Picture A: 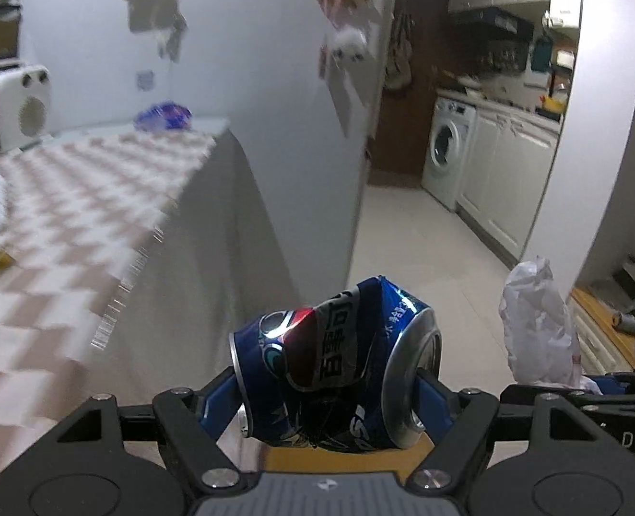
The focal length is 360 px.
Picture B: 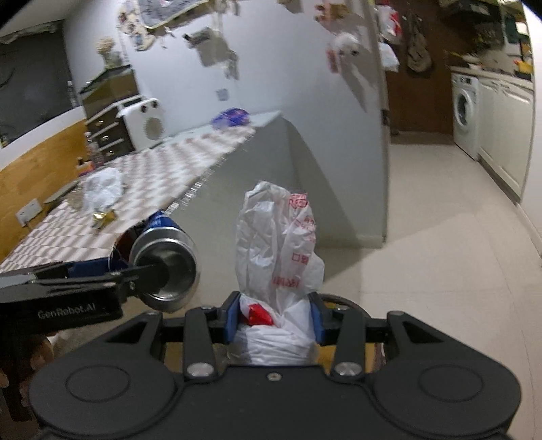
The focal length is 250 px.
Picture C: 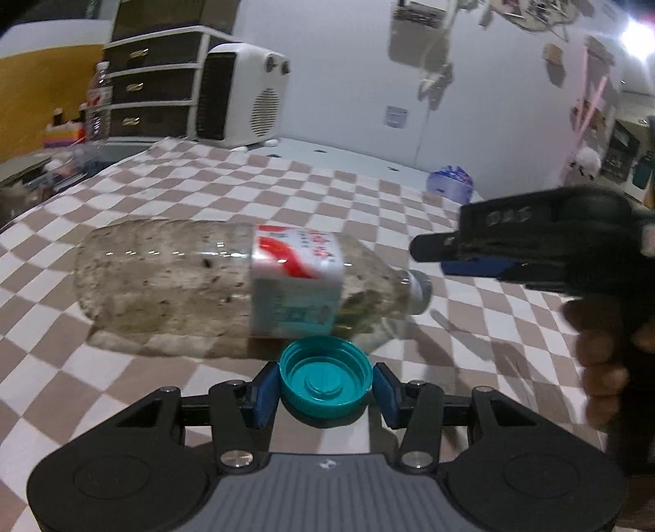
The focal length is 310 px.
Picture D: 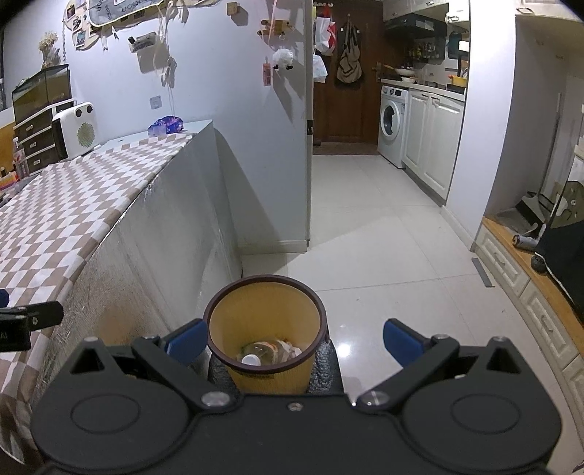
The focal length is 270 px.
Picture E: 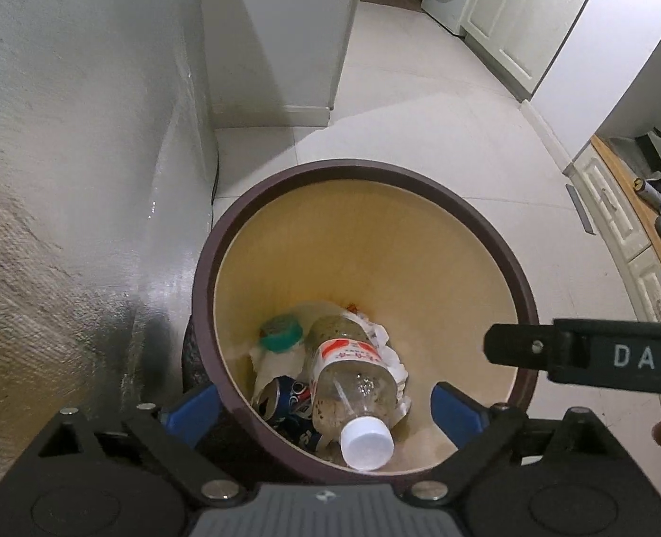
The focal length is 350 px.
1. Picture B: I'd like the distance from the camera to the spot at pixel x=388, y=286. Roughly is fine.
The camera is 3 ft from the spot at pixel x=388, y=286.
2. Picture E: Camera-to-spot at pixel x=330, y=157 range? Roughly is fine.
Around 3 ft.
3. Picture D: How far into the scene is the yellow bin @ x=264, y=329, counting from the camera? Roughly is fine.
2 ft or so.
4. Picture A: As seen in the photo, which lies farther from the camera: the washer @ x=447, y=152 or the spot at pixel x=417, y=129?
It's the spot at pixel x=417, y=129.
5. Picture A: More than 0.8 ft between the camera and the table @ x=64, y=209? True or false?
True
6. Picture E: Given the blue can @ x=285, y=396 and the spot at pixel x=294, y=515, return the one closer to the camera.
The nearer one is the spot at pixel x=294, y=515.
